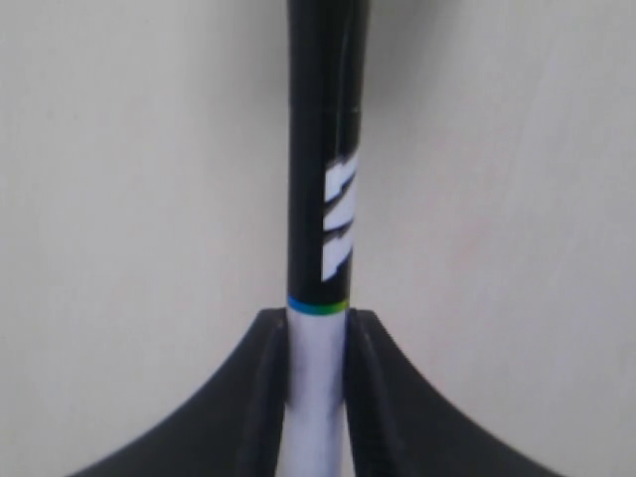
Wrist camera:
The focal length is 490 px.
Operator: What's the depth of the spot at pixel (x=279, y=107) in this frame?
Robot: 164 mm
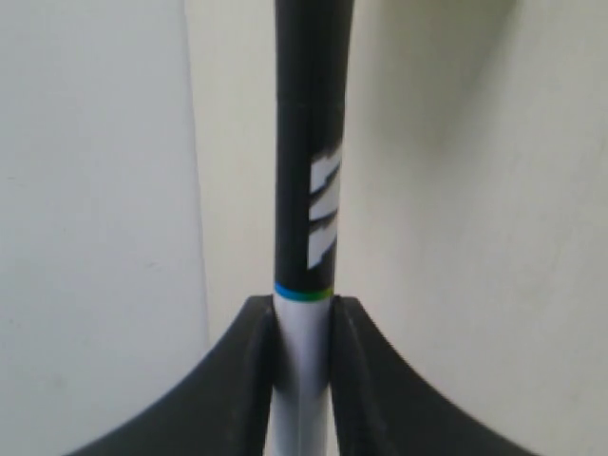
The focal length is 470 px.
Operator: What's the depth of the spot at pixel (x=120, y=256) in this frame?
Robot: 357 mm
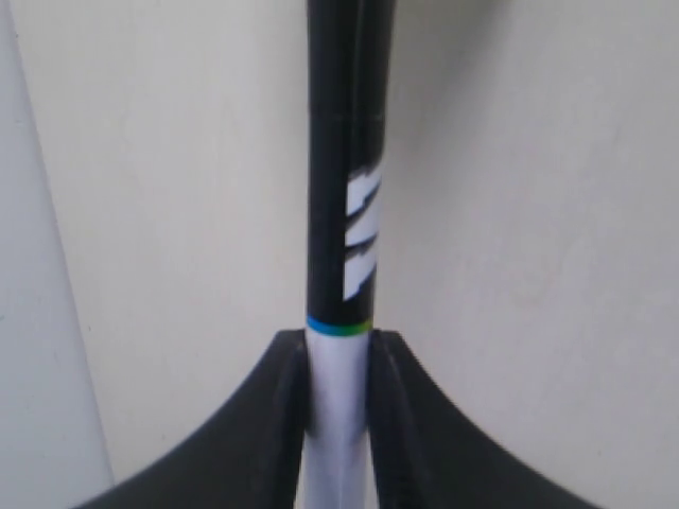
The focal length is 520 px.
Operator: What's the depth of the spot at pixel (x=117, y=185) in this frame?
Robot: 260 mm
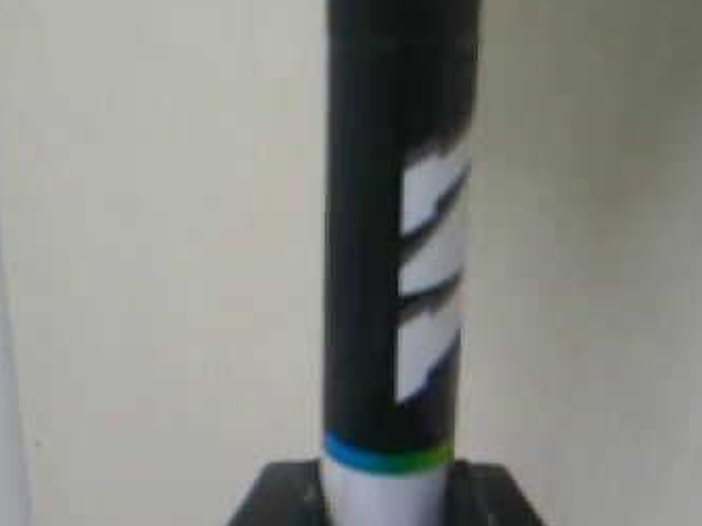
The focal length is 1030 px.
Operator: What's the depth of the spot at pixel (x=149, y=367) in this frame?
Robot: 290 mm
